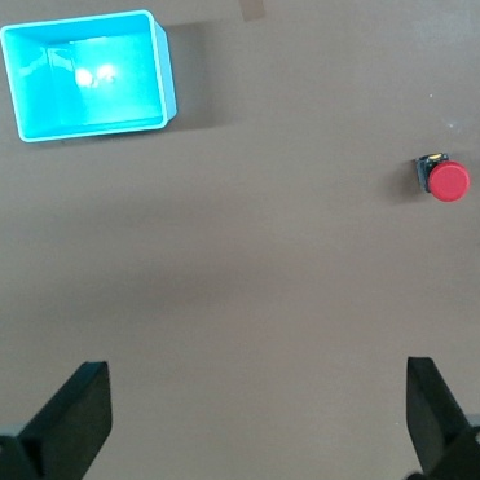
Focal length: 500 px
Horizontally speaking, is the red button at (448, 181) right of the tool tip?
Yes.
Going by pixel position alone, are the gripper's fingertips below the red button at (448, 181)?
Yes.
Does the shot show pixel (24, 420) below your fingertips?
Yes.
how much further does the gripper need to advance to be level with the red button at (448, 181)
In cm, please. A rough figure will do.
31 centimetres.
